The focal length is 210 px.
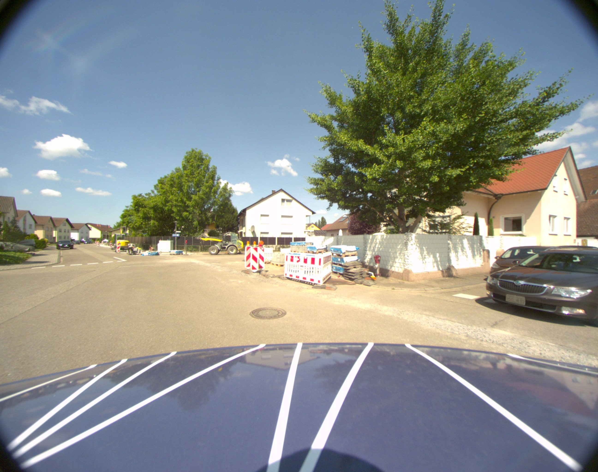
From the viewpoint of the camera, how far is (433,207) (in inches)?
333

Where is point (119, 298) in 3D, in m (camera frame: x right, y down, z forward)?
(-5.03, 1.66, 5.83)

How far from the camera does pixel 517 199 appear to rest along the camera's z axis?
15.2 metres

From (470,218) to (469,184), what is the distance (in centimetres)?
984

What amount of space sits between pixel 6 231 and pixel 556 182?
38279 mm

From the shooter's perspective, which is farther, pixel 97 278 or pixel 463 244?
pixel 463 244

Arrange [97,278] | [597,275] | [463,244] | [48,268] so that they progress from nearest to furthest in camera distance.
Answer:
1. [597,275]
2. [97,278]
3. [463,244]
4. [48,268]

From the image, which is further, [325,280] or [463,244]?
[463,244]

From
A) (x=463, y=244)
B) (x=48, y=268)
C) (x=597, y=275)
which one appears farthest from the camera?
(x=48, y=268)

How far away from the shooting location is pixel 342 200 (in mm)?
10862

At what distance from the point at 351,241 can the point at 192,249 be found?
2250 centimetres

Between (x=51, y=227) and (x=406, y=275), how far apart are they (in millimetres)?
110013

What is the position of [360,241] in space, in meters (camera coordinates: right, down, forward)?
(3.30, 0.19, 11.46)

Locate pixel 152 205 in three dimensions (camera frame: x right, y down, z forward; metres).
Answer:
(-18.93, -4.29, 26.99)

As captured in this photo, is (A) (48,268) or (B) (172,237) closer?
(A) (48,268)

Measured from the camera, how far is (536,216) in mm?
14305

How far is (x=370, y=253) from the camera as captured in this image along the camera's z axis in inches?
420

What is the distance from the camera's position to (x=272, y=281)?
348 inches

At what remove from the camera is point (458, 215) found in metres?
15.0

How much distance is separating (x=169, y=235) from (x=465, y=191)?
35.7m

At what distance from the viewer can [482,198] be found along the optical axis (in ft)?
52.9

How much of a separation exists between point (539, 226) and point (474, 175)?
1151 centimetres

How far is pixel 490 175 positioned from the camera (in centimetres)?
708
